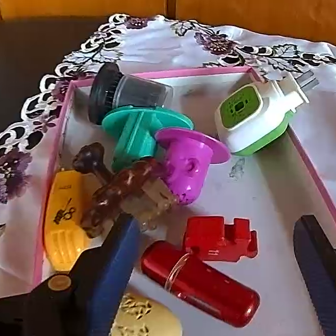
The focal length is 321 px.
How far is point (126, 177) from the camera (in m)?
0.176
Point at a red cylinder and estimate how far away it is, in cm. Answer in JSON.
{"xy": [203, 285], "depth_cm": 16.4}
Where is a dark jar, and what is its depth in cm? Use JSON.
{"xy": [124, 95], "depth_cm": 26.0}
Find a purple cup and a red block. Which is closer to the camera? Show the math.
Purple cup: pixel (190, 163), depth ≈ 21.9 cm
Red block: pixel (221, 237), depth ≈ 18.4 cm
Depths: 18.4 < 21.9
Closer: red block
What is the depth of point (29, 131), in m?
0.282
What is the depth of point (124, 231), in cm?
10.1
